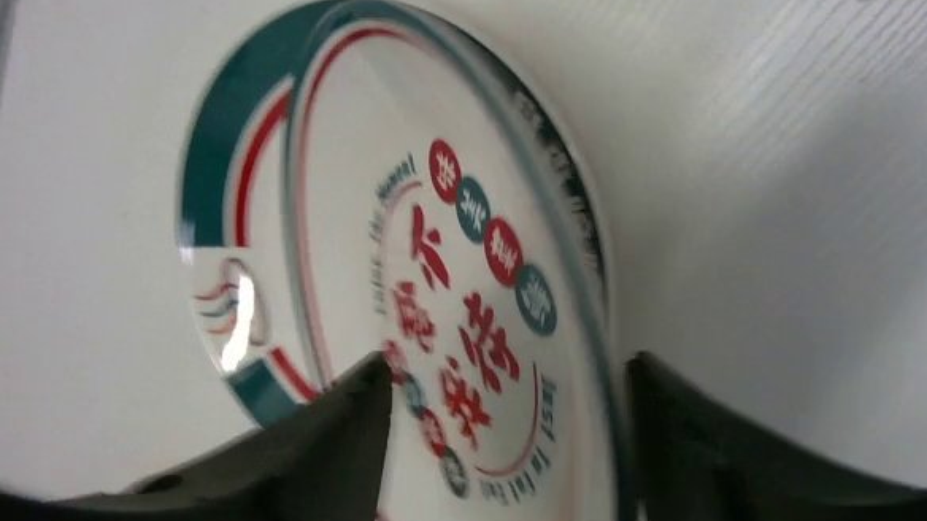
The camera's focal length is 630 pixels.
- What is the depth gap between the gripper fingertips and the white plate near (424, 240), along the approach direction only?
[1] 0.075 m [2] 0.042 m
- [1] 0.075 m
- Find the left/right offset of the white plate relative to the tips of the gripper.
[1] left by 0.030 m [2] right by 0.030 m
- [1] left by 0.030 m
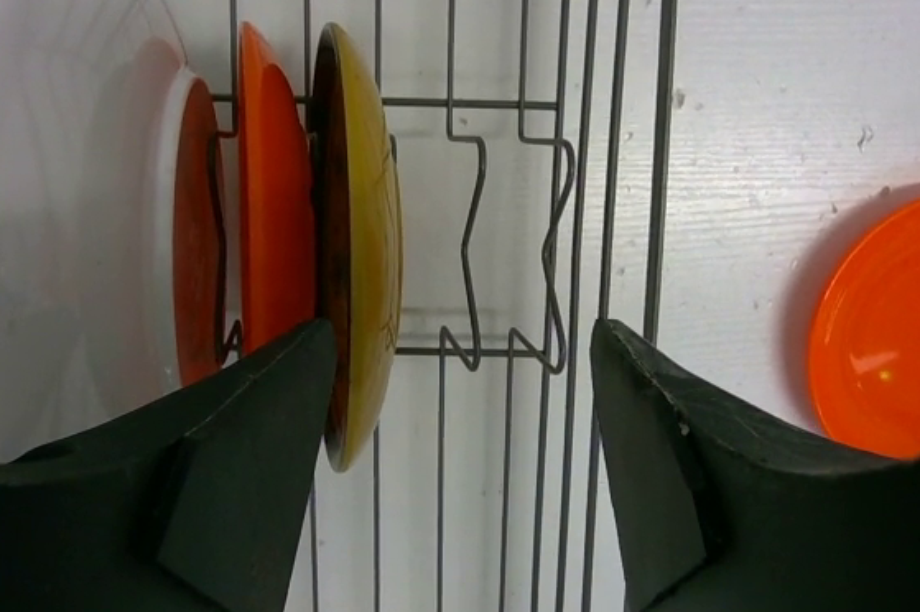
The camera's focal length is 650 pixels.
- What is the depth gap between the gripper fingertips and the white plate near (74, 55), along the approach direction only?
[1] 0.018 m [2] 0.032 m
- [2] 0.032 m
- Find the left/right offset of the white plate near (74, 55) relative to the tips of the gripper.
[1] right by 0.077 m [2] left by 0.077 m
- [2] left by 0.077 m
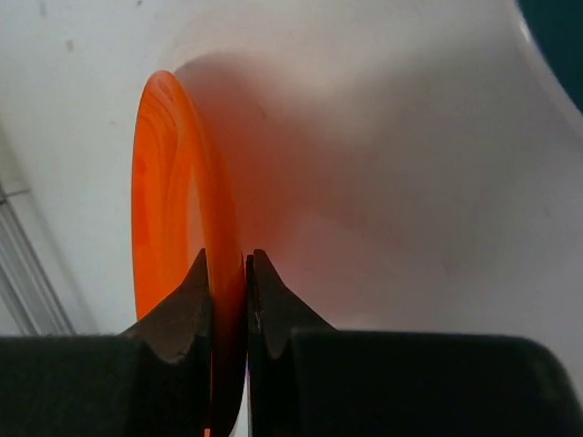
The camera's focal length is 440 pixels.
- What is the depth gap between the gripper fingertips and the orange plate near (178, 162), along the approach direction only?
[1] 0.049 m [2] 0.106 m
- [1] 0.049 m
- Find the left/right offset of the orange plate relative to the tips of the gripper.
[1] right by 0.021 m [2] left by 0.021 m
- [2] left by 0.021 m
